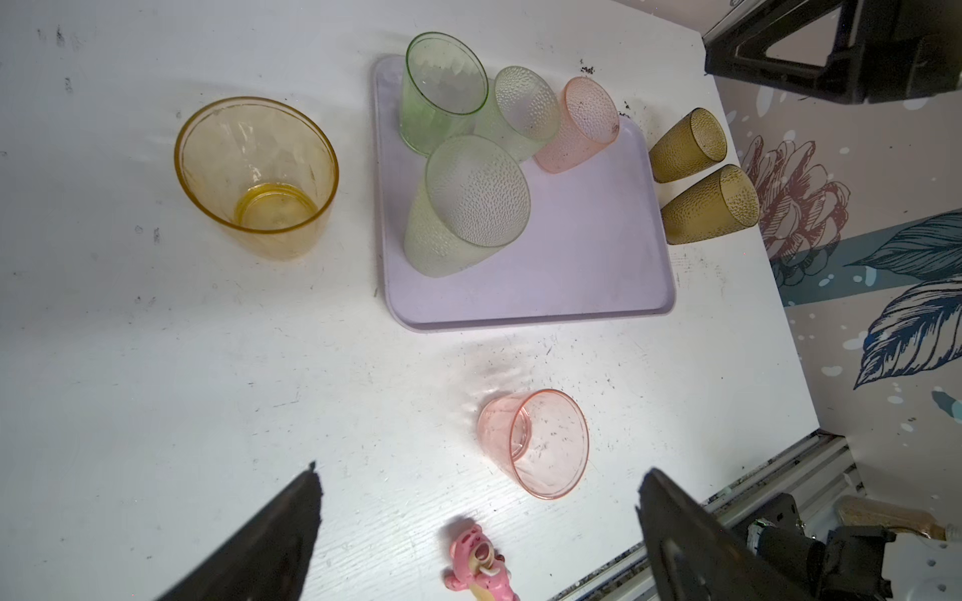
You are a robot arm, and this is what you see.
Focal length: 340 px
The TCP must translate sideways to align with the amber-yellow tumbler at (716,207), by 28.5 centimeters right.
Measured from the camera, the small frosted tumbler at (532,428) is 32.7 centimeters away.
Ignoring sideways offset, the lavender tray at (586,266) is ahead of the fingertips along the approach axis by 31.7 centimeters.
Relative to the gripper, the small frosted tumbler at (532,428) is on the right.
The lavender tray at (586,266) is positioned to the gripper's right.
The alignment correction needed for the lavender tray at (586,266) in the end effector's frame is 13.5 centimeters right and 6.9 centimeters down.
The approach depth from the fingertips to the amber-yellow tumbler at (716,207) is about 33.4 centimeters.
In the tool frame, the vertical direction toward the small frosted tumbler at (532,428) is down.
